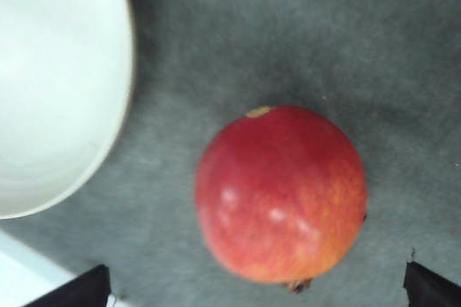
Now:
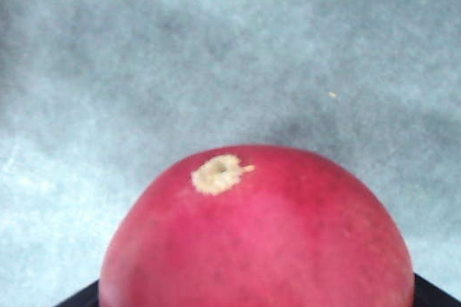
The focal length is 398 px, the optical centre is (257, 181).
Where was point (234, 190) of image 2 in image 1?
[266, 114]
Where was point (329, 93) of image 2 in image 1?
[322, 97]
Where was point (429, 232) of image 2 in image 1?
[392, 186]
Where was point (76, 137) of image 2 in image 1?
[178, 130]
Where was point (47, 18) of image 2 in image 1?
[174, 63]
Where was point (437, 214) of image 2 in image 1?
[395, 172]
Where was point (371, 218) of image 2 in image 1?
[334, 130]
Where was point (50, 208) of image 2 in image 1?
[155, 179]
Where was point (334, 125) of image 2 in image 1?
[326, 115]
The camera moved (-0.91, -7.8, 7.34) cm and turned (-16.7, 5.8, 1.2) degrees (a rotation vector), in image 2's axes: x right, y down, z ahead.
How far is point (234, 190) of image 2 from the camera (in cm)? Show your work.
In image 1: (266, 114)
Lens distortion: small
With the camera's turn undone = (266, 114) rotated by (16.7, -5.8, -1.2) degrees = (221, -16)
Parallax in y = -16 - 190 = -206 px
Pixels from centre = -16 - 181 = -197 px
Depth = (focal length * move down - pixels from centre * move ahead) / parallax = (398 * (-7.8) - (-197) * 7.34) / (-206) = (-3104.4 - (-1445.98)) / (-206) = -1658.42 / (-206) = 8.1 cm
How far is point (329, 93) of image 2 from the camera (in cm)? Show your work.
In image 1: (322, 97)
Lens distortion: small
With the camera's turn undone = (322, 97) rotated by (16.7, -5.8, -1.2) degrees = (283, -35)
Parallax in y = -35 - 93 = -128 px
Pixels from centre = -35 - 181 = -216 px
Depth = (focal length * move down - pixels from centre * move ahead) / parallax = (398 * (-7.8) - (-216) * 7.34) / (-128) = (-3104.4 - (-1585.44)) / (-128) = -1518.96 / (-128) = 11.9 cm
